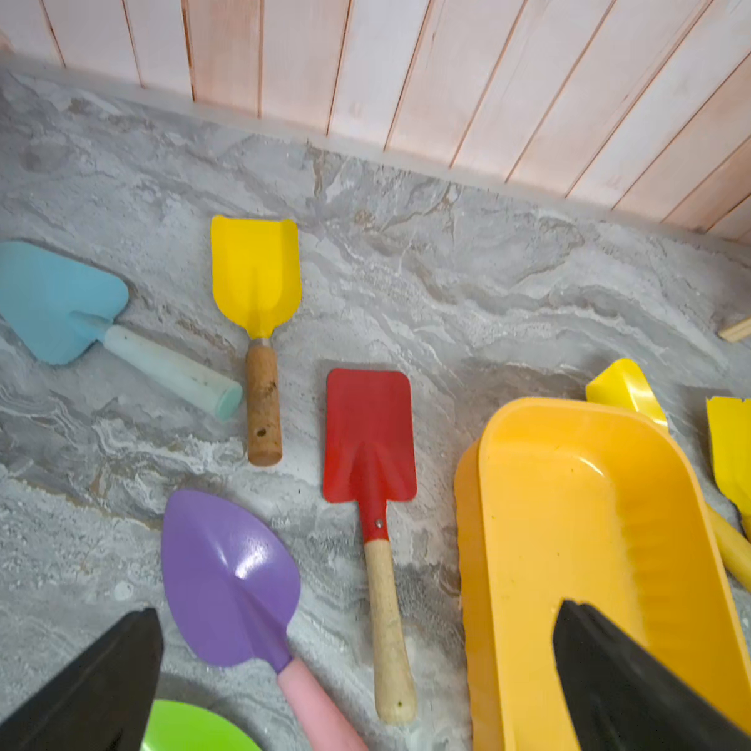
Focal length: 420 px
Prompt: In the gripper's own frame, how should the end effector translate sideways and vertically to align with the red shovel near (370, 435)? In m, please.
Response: 0.009 m right; 0.082 m down

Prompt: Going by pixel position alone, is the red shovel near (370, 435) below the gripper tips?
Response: no

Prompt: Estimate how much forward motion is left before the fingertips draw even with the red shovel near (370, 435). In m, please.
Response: around 0.196 m

